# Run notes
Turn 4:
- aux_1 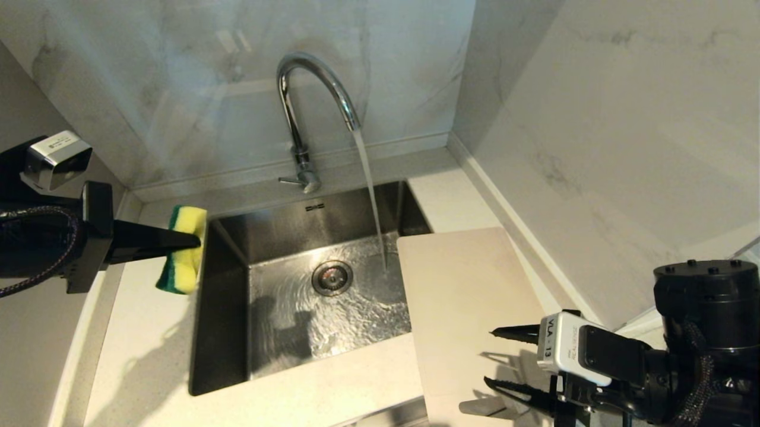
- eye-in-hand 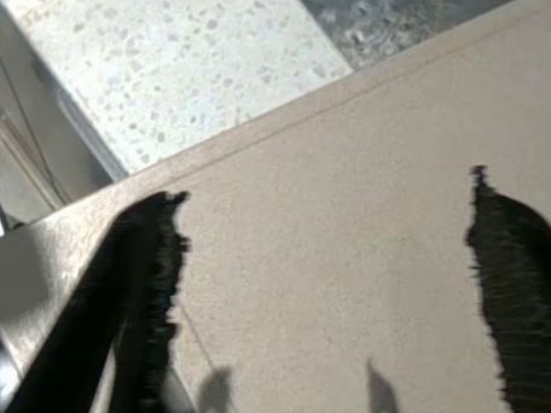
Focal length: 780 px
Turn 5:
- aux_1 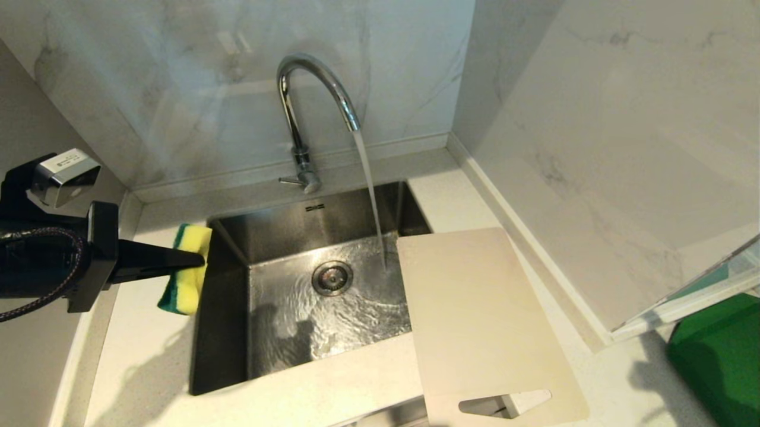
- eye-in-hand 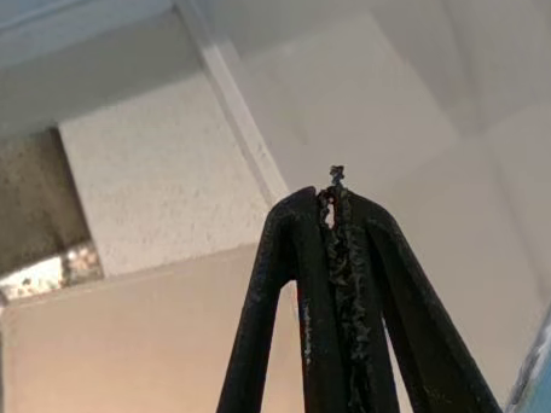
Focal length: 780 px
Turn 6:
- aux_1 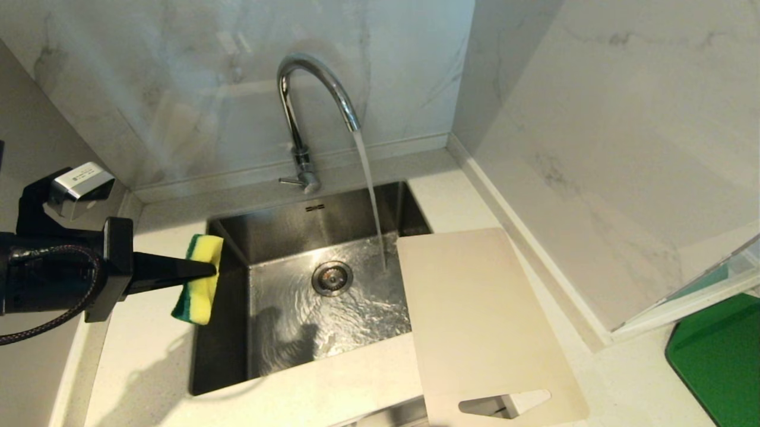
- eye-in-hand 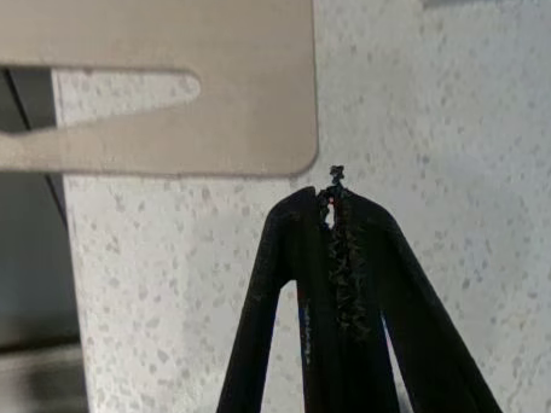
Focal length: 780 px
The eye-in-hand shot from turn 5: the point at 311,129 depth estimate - 51.2 centimeters
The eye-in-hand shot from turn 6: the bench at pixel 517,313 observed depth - 30.8 centimeters
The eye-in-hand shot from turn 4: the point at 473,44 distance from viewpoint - 33.2 centimeters
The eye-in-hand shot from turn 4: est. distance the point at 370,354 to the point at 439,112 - 10.3 centimeters
